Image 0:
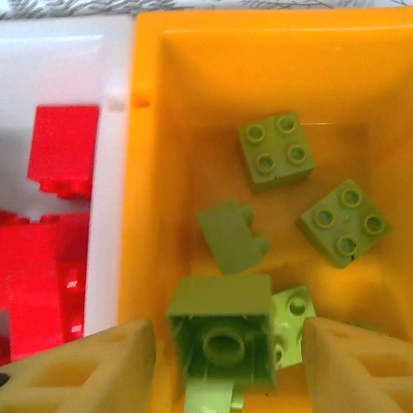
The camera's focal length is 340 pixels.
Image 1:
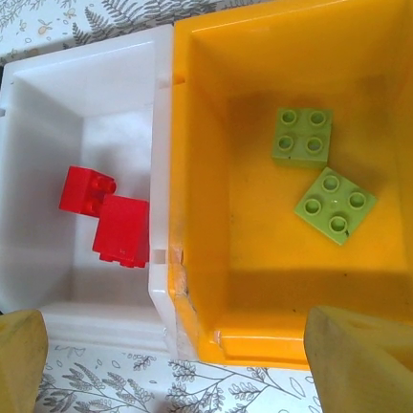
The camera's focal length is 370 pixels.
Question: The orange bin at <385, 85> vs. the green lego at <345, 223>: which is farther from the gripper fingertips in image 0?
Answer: orange bin

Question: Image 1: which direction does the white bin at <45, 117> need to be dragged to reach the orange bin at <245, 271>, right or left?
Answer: right

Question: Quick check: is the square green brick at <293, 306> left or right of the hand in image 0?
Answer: right

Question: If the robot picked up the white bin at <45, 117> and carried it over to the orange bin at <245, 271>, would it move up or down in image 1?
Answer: down

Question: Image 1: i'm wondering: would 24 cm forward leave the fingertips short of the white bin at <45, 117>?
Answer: No.

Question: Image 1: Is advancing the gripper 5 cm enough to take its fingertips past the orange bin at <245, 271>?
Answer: No.

